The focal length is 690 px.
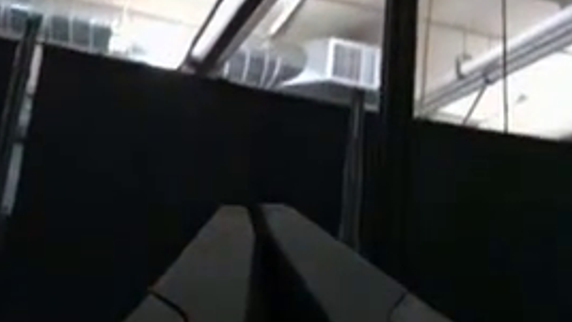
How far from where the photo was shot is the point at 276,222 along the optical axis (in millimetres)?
100

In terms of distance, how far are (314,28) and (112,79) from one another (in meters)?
2.208

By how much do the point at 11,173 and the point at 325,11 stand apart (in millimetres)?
2247

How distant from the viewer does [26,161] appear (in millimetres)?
1110

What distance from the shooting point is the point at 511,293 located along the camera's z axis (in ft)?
3.802

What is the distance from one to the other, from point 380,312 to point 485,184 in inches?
44.78

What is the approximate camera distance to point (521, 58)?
314.5 centimetres

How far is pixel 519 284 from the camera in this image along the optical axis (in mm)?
1165

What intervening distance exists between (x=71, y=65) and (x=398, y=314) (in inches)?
45.32

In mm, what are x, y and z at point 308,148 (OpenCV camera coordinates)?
(35, -24, 1240)

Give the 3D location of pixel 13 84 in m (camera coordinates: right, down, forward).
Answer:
(-0.461, -0.129, 1.116)

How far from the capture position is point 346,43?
328.3cm

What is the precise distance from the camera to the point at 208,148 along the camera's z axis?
1.197m

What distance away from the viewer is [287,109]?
1238 millimetres

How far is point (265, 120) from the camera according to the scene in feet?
4.027

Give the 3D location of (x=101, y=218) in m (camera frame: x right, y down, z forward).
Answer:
(-0.310, 0.097, 1.135)
